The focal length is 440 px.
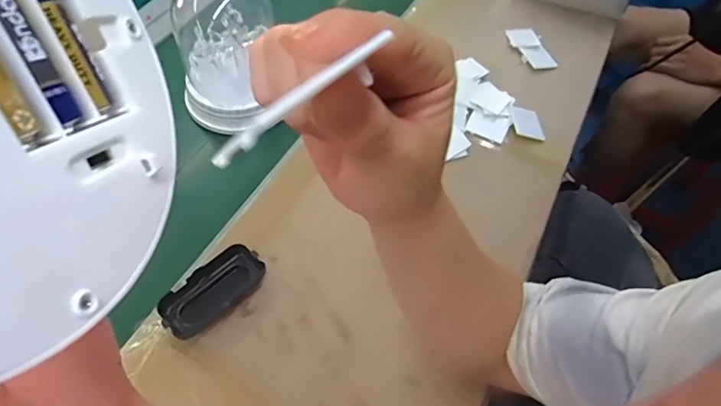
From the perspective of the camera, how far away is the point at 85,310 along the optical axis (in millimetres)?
131

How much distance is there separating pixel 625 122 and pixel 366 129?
1.025 metres

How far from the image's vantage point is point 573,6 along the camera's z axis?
780 mm

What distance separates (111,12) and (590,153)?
45.96 inches

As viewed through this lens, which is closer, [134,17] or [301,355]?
[134,17]

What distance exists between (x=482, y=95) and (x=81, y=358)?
23.65 inches

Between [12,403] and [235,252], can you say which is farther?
[235,252]

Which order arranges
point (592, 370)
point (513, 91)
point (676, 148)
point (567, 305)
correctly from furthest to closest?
1. point (676, 148)
2. point (513, 91)
3. point (567, 305)
4. point (592, 370)

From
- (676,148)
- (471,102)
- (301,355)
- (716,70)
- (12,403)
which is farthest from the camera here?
(676,148)

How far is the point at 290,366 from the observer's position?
1.453 feet

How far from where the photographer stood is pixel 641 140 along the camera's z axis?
39.50 inches

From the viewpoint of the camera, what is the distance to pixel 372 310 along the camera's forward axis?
47.1 centimetres

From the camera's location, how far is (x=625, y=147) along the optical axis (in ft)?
3.417

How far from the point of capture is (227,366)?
0.440 m

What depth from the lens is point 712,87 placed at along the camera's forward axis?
86.1 centimetres

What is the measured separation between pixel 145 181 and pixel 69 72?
0.042 meters

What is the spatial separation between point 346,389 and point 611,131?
0.906 m

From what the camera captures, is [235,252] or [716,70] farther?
[716,70]

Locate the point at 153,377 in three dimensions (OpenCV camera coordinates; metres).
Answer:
(-0.199, 0.168, 0.425)

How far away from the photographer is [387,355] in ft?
1.470

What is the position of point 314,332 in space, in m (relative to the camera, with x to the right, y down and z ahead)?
(-0.048, 0.135, 0.463)

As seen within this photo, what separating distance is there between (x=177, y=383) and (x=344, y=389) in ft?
0.529

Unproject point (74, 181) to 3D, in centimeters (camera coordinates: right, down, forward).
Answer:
(-8.8, -0.6, 13.5)
